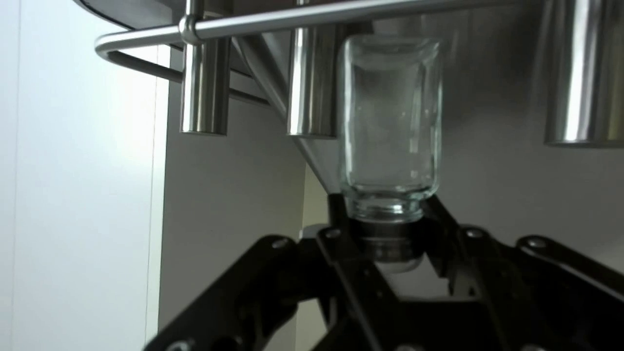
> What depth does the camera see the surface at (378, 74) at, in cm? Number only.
14.3
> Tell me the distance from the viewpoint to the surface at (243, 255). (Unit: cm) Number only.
11.3
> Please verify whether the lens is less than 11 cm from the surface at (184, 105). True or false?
false
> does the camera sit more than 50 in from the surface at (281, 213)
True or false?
false
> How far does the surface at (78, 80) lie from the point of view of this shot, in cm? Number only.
45.9
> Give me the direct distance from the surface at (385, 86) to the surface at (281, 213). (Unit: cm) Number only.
47.1
